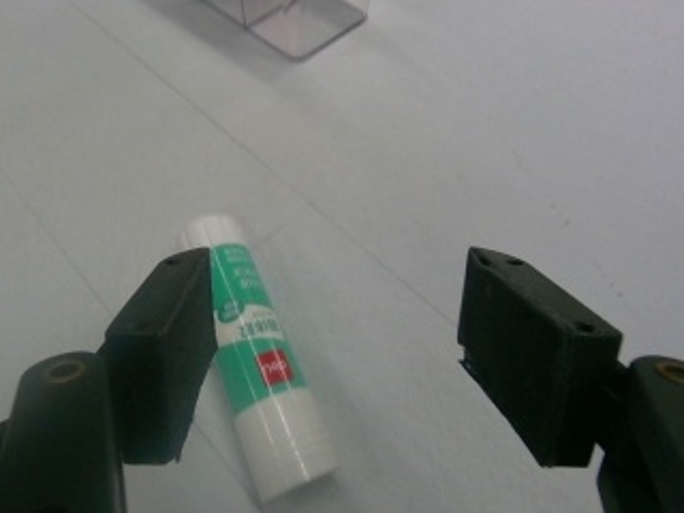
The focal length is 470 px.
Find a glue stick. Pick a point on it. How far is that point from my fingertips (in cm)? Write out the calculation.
Where the fingertips would meet: pixel (333, 283), depth ≈ 11.2 cm
Glue stick: pixel (278, 428), depth ≈ 15.1 cm
Ahead = object depth - fingertip depth = 15.1 - 11.2 = 3.9 cm
Right of the fingertips ≈ -1.4 cm
Down from the fingertips ≈ 5.0 cm
Distance = sqrt(ahead^2 + right^2 + down^2) = sqrt(3.9^2 + (-1.4)^2 + 5.0^2) = 6.5 cm
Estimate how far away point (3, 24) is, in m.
0.276
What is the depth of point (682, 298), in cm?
17.7
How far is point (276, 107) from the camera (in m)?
0.232
